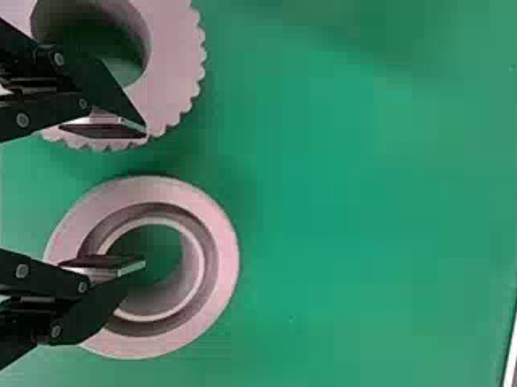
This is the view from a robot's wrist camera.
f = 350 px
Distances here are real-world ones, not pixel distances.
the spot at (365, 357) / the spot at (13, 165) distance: 31 cm.
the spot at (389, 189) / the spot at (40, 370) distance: 29 cm.
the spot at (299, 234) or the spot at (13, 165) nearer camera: The spot at (13, 165).
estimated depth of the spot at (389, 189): 31 cm.
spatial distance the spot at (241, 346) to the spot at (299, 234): 9 cm.
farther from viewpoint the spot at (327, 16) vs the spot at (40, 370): The spot at (327, 16).
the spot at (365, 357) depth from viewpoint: 31 cm.
